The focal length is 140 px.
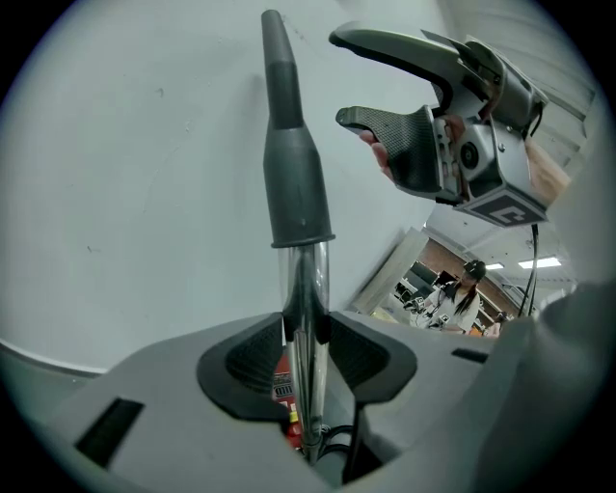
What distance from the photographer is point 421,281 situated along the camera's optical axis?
9.434ft

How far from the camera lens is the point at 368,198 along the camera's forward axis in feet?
1.410

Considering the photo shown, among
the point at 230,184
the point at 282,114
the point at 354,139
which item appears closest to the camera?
the point at 282,114

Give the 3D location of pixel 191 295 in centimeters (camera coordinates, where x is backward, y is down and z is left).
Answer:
(-24.2, 10.1, 23.6)

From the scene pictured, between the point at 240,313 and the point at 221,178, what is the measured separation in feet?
1.099

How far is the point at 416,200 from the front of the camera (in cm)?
78.1

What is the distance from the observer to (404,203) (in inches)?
25.91

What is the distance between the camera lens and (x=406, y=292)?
126.80 inches

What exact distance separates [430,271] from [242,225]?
3.997 m

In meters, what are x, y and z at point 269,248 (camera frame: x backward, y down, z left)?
(-0.306, 0.004, 0.083)

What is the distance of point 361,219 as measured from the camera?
47.2 cm

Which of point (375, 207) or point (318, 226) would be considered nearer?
point (318, 226)

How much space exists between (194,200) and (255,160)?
4.26 inches

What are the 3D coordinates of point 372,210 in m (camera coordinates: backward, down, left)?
(-0.487, -0.128, -0.231)

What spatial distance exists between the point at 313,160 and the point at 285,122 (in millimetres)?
37

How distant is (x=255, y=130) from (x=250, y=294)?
0.344 m

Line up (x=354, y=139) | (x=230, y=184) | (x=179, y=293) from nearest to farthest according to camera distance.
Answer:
(x=230, y=184) → (x=179, y=293) → (x=354, y=139)

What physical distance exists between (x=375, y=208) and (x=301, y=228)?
0.487 meters

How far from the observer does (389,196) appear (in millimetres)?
514

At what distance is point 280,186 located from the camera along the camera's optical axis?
0.092 meters

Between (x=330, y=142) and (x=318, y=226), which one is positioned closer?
(x=318, y=226)

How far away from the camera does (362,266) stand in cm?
75.4

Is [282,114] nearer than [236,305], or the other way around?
[282,114]
